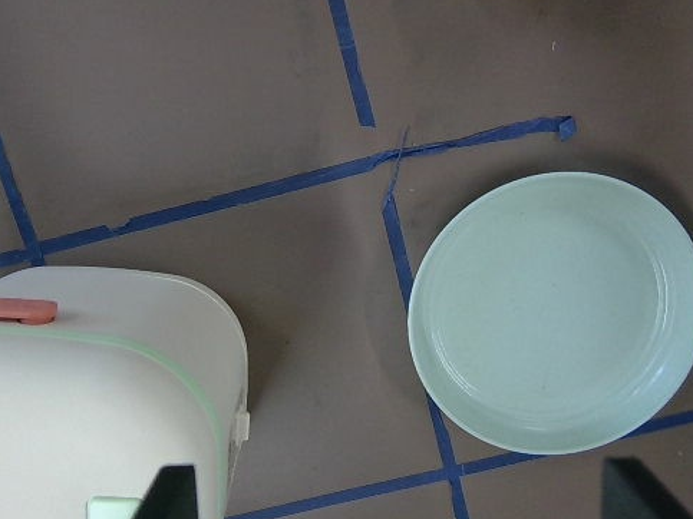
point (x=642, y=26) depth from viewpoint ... 42 centimeters
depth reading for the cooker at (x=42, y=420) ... 29 centimeters
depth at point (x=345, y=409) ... 49 centimeters
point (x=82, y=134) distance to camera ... 44 centimeters
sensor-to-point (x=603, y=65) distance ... 43 centimeters
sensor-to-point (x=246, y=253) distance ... 46 centimeters
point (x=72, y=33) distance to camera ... 42 centimeters
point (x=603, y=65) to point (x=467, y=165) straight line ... 11 centimeters
